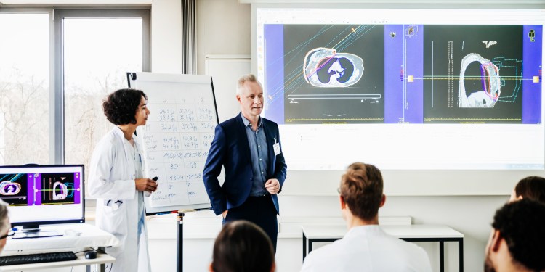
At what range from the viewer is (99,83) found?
4371 millimetres

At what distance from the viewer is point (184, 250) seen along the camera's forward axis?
13.8 ft

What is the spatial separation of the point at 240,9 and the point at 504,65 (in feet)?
7.43

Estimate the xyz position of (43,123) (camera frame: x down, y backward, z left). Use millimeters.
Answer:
(-107, -4371, 1982)

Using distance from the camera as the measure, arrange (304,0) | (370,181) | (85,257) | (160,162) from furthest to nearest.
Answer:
1. (304,0)
2. (160,162)
3. (85,257)
4. (370,181)

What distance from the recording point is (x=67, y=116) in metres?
4.38

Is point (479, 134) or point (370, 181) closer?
point (370, 181)

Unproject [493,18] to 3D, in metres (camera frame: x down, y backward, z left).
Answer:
(-0.98, -4.20, -1.84)

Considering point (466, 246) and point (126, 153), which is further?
point (466, 246)

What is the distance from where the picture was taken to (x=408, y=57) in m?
4.17

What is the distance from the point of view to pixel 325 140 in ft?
13.6

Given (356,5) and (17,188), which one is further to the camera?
(356,5)

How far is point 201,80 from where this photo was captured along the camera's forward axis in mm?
3768

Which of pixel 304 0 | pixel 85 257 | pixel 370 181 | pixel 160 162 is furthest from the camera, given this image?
pixel 304 0

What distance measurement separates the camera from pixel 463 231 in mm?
4316

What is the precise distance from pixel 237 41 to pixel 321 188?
4.67 ft

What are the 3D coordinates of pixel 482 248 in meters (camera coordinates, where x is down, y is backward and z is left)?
(0.97, -4.34, -1.80)

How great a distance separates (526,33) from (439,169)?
1.35 meters

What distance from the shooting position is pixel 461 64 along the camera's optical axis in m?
4.19

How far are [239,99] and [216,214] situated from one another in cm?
67

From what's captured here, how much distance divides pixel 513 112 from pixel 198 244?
285 centimetres

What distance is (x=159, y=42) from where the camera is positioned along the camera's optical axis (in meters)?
4.22

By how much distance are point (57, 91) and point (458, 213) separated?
3.60 metres
